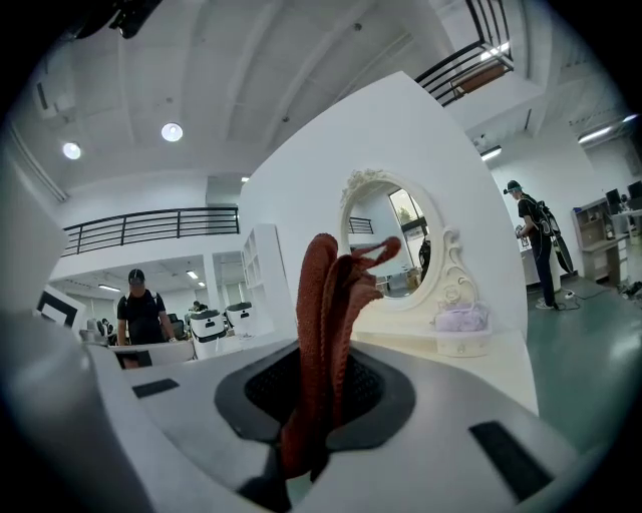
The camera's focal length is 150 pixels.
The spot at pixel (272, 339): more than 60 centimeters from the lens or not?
Yes

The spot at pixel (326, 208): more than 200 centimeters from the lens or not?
No

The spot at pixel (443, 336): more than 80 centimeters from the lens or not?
No

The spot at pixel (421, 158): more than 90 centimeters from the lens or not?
No

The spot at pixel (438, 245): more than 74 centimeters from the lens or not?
No

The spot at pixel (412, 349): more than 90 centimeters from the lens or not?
No

